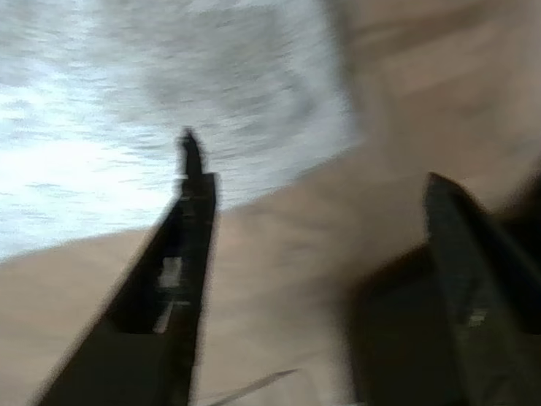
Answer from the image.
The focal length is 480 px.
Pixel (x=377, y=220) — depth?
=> 17.6 inches.
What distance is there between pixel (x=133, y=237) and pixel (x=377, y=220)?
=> 8.8 inches.
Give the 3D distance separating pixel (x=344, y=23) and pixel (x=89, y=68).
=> 5.2 inches.
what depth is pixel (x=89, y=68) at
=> 9.0 inches.
